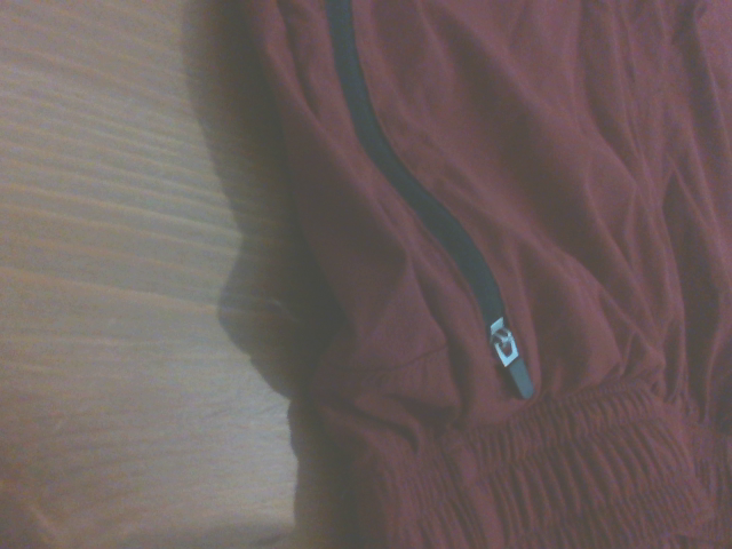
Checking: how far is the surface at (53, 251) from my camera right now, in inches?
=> Around 4.9 inches.
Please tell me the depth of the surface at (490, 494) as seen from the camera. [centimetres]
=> Around 17.5 centimetres.
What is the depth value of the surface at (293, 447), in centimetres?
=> Around 15.6 centimetres.
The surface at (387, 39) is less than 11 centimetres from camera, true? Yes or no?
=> No.
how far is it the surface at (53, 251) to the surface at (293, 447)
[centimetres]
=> Around 6.6 centimetres.
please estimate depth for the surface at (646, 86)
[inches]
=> Around 10.9 inches.
